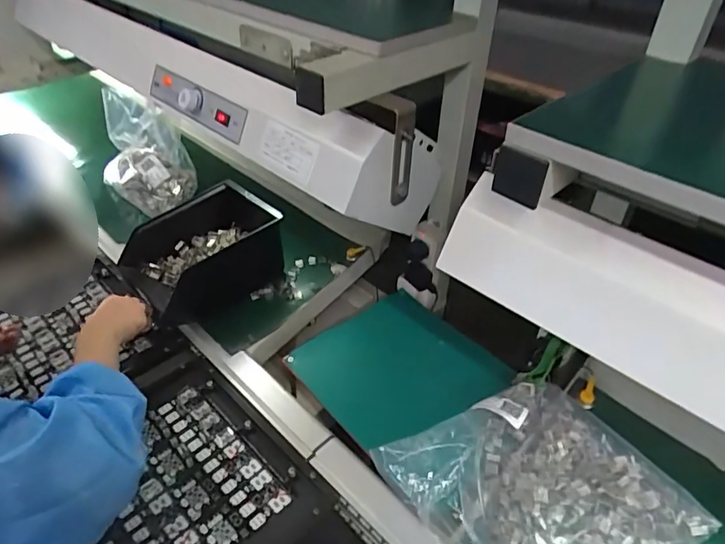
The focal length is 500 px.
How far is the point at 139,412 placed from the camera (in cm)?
53.0

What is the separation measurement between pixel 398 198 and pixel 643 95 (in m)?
0.289

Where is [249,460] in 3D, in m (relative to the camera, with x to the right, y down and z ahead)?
(-0.143, 0.238, 0.636)

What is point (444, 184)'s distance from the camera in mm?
742

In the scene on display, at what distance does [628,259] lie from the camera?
1.306 ft

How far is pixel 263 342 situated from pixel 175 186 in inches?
17.76

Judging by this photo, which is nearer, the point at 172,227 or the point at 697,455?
the point at 697,455

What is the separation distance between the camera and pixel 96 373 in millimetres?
550

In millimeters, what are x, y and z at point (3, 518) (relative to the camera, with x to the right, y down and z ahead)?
(-327, 225, 457)

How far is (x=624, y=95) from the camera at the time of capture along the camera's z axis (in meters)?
0.568

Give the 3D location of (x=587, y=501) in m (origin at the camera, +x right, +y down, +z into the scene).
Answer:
(0.251, 0.256, 0.564)

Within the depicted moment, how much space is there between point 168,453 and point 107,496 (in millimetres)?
142

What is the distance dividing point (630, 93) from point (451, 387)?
17.22 inches

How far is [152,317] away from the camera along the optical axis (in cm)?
76.9

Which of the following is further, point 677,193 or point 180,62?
point 180,62

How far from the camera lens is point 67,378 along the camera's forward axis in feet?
1.837

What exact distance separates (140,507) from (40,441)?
0.566 feet

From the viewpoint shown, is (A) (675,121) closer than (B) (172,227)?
Yes

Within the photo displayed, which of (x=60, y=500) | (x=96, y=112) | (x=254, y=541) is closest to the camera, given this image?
(x=60, y=500)

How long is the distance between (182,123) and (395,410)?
95.5 cm

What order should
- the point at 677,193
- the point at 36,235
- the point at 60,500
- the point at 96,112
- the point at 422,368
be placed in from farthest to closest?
the point at 96,112 → the point at 36,235 → the point at 422,368 → the point at 60,500 → the point at 677,193

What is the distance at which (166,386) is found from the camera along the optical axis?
0.730m

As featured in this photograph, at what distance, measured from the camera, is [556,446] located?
0.598 meters
